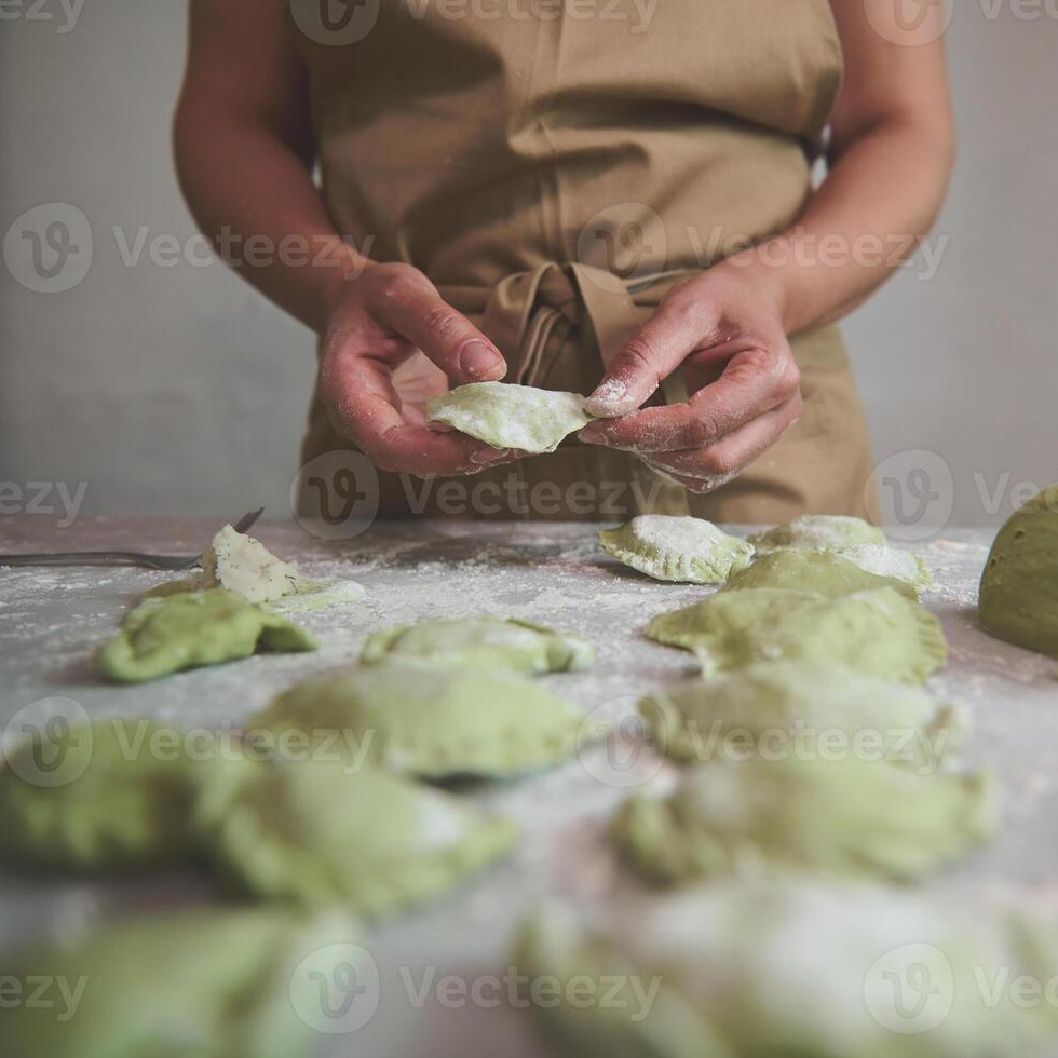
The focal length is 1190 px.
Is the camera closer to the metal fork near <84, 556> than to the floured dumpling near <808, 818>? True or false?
false
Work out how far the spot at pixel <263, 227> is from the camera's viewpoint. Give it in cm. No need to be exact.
72 cm
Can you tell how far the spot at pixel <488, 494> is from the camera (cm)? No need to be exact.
73 cm
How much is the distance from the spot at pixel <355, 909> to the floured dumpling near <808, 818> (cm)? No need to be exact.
11 cm
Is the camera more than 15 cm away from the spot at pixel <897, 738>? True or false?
true
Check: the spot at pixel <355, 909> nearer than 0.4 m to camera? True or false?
true
